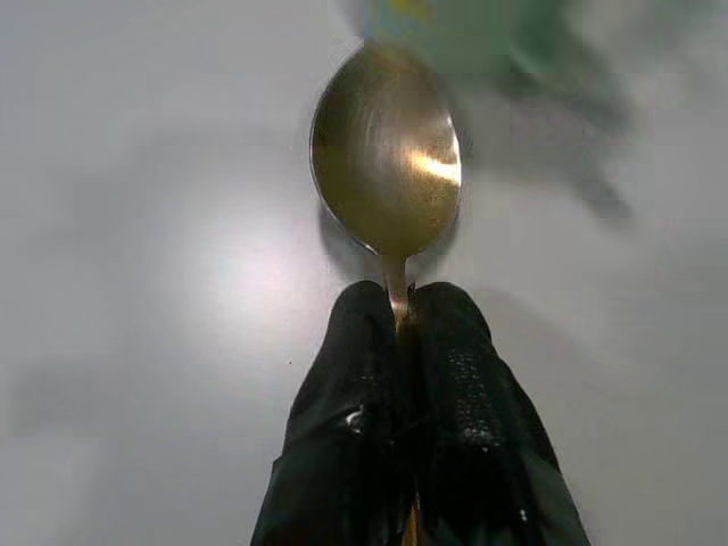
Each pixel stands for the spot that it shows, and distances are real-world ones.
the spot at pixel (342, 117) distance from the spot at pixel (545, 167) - 2.4 inches
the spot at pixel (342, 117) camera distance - 4.4 inches
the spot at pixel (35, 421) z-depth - 4.4 inches
